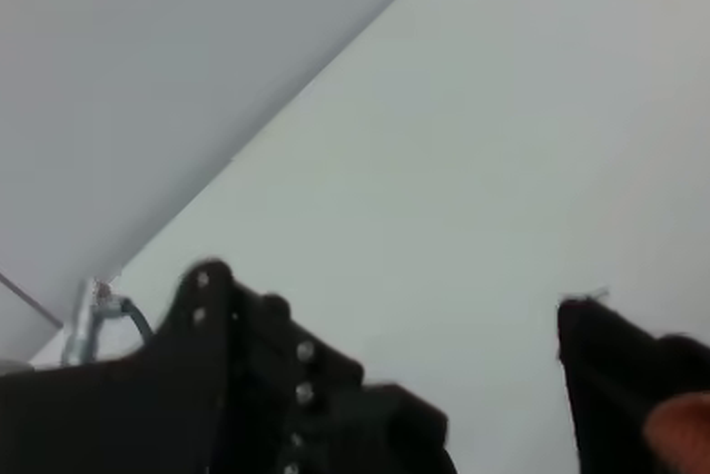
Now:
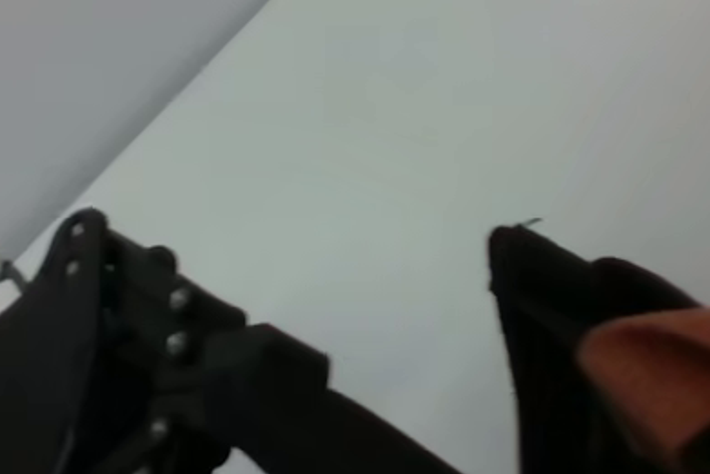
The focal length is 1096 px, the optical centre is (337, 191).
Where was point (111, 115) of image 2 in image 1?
[192, 154]
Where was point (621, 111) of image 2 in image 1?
[702, 170]
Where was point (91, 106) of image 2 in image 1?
[173, 145]
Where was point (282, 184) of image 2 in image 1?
[358, 229]
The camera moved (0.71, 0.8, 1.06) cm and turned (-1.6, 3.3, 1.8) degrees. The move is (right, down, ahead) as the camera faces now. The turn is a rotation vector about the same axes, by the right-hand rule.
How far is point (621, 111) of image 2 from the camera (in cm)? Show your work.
In image 1: (702, 170)
Lens distortion: small
With the camera's turn undone = (702, 170) rotated by (1.6, -3.3, -1.8) degrees = (632, 130)
Shift in y = 130 - 111 = 19 px
Pixels from centre = 130 - 191 = -61 px
Depth = (focal length * move down - pixels from centre * move ahead) / shift = (1096 * 0.8 - (-61) * 1.06) / 19 = (876.8 - (-64.66)) / 19 = 941.46 / 19 = 49.6 cm
